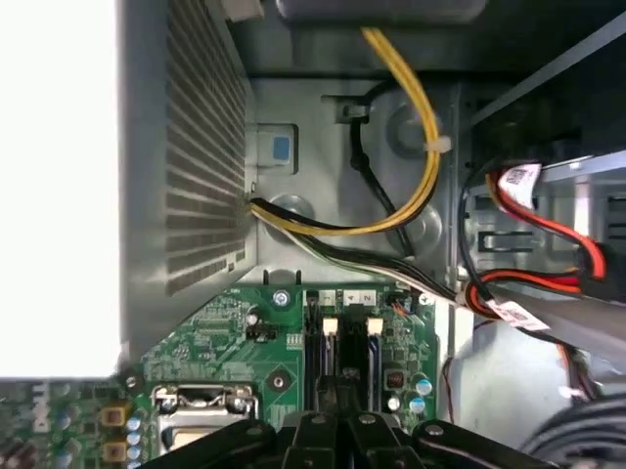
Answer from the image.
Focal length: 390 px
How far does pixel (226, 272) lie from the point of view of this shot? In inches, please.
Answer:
It's roughly 5.0 inches from the lens.
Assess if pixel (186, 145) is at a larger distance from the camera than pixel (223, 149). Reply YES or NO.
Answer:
NO
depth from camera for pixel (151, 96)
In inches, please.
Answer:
Its depth is about 2.5 inches.
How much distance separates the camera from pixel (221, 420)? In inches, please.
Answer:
7.6 inches, roughly.
